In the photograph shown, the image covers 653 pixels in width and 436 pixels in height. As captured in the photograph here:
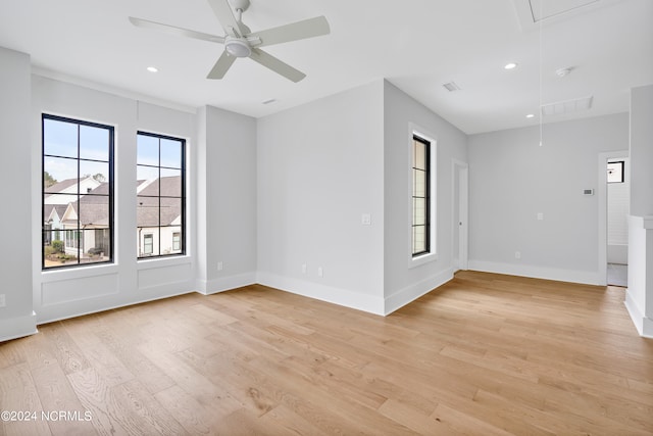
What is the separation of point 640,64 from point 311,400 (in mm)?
4634

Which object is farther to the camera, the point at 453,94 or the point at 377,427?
the point at 453,94

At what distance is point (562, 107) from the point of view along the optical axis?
4633 mm

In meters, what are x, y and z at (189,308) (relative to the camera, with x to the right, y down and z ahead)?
(-1.77, 1.17, 3.95)

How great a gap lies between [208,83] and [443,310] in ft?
13.4

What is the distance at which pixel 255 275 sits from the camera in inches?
207

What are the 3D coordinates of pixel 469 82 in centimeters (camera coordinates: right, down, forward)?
(174, -165, 372)

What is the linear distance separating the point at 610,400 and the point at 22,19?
208 inches

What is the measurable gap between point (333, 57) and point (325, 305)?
2951 millimetres

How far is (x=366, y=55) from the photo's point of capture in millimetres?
3090

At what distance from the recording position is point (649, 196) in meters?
3.74

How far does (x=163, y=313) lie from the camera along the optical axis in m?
3.75

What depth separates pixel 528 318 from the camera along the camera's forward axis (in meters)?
3.62

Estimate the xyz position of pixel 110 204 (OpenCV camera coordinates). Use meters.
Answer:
(-2.85, -0.18, 4.05)

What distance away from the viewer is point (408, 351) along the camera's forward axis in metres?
2.77

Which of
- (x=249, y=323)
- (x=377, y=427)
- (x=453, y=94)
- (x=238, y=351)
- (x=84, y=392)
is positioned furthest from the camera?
(x=453, y=94)

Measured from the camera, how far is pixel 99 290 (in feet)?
12.6

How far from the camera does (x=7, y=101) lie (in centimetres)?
298

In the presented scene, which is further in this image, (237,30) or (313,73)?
(313,73)

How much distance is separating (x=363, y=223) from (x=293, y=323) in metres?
1.46

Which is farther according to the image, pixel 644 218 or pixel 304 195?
pixel 304 195

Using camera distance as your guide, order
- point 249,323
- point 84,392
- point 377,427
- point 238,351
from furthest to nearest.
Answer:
1. point 249,323
2. point 238,351
3. point 84,392
4. point 377,427

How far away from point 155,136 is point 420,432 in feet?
15.6
